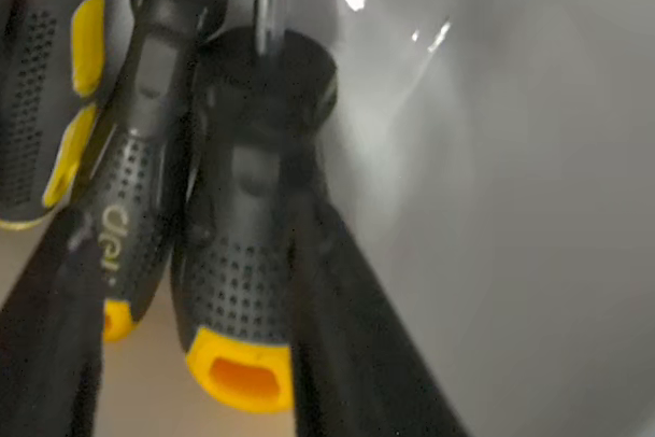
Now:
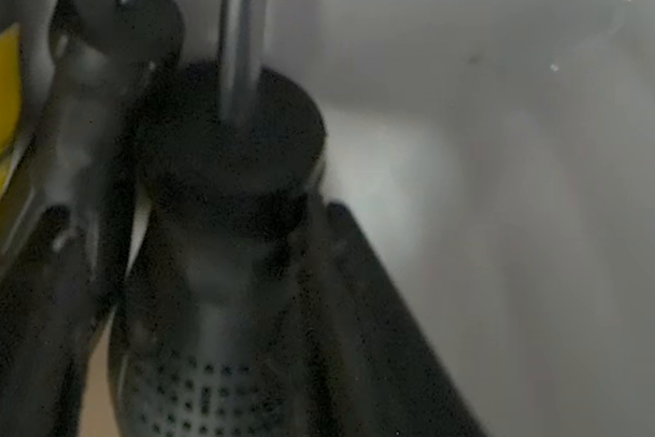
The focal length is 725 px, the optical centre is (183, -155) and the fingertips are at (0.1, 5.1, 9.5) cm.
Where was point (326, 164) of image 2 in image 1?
[335, 92]
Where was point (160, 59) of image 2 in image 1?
[212, 9]
